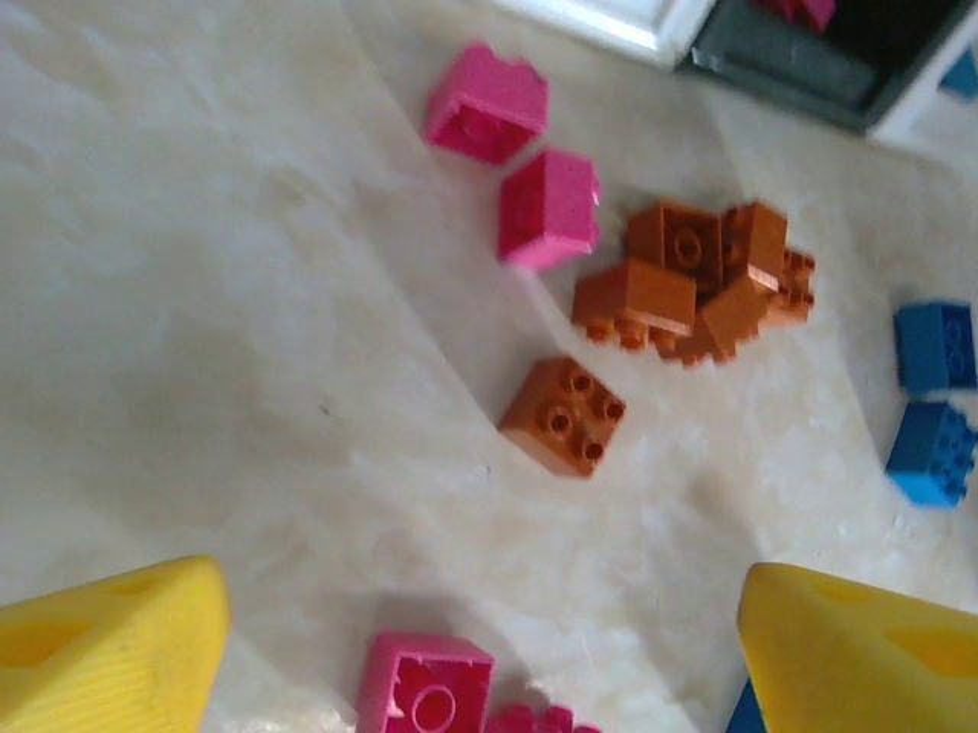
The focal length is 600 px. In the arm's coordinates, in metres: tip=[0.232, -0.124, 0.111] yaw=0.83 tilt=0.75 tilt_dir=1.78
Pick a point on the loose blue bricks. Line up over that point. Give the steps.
Loose blue bricks: pixel (932, 344)
Spot straight below the gripper: (325, 523)
Gap right in the image: about 0.300 m
Gap up in the image: about 0.078 m
Image right, in the arm's axes = (cos(yaw), sin(yaw)) = (cos(0.83), sin(0.83)) = (0.675, 0.738)
Image up, in the arm's axes = (-sin(yaw), cos(yaw)) = (-0.738, 0.675)
Move = gap right * image right + gap up * image up = 0.300 * (0.675, 0.738) + 0.078 * (-0.738, 0.675) = (0.145, 0.274) m
Target = tip + move = (0.232, -0.124) + (0.145, 0.274) = (0.377, 0.150) m
Length of the move = sqrt(0.145^2 + 0.274^2) = 0.310 m
Lined up already (within 0.02 m)? 0.310 >= 0.02, so no
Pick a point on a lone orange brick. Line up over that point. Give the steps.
Lone orange brick: pixel (563, 416)
Spot straight below the gripper: (325, 523)
Gap right in the image: about 0.071 m
Gap up in the image: about 0.034 m
Image right, in the arm's axes = (cos(yaw), sin(yaw)) = (cos(0.83), sin(0.83)) = (0.675, 0.738)
Image up, in the arm's axes = (-sin(yaw), cos(yaw)) = (-0.738, 0.675)
Move = gap right * image right + gap up * image up = 0.071 * (0.675, 0.738) + 0.034 * (-0.738, 0.675) = (0.023, 0.075) m
Target = tip + move = (0.232, -0.124) + (0.023, 0.075) = (0.255, -0.049) m
Length of the move = sqrt(0.023^2 + 0.075^2) = 0.078 m
Lined up already (within 0.02 m)? 0.078 >= 0.02, so no
